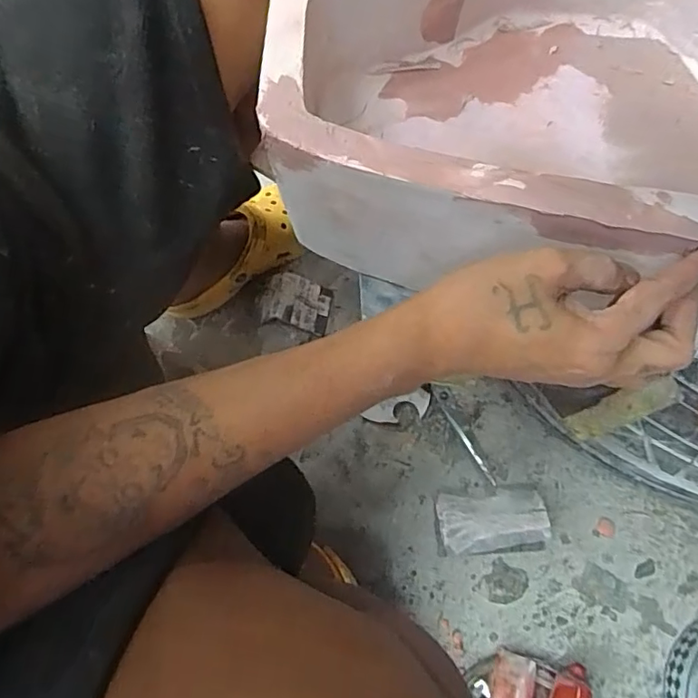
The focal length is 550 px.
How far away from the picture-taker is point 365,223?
34.6 centimetres

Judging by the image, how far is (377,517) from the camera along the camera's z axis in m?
0.609

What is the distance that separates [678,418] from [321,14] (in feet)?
1.275

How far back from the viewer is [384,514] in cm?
61.0

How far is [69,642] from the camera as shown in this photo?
8.13 inches

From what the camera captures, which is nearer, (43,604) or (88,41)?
(43,604)

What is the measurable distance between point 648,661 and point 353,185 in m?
0.554

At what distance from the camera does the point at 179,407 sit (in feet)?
0.822

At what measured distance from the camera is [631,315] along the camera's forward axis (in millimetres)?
250

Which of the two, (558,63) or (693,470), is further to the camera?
(693,470)

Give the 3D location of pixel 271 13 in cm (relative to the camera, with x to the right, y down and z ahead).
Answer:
(-4.8, -20.9, 33.9)

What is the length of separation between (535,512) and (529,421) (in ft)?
0.353

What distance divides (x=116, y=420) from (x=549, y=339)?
0.198 m

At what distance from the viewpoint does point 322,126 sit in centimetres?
30.5

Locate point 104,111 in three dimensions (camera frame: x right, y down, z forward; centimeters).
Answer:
(-15.9, -15.5, 35.8)

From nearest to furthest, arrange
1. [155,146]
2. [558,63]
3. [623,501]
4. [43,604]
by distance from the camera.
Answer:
[43,604] < [155,146] < [558,63] < [623,501]

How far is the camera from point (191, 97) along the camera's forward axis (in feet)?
1.211

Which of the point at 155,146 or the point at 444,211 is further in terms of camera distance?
the point at 155,146

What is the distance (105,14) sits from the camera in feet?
1.095

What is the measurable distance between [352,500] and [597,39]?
49.3cm

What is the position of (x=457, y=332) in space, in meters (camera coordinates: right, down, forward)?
(0.050, -0.008, 0.253)

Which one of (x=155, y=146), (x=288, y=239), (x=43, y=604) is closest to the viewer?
(x=43, y=604)

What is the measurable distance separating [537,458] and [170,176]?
48.3cm
